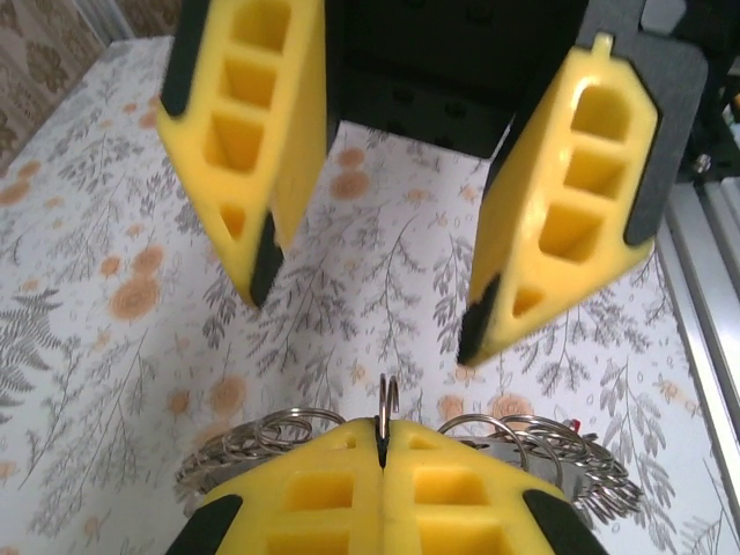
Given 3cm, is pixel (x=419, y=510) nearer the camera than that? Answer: no
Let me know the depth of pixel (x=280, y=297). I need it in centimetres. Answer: 37.2cm
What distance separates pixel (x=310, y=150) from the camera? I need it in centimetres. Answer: 10.9cm
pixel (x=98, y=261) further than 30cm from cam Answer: yes
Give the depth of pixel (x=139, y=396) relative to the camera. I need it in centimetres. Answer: 34.0cm
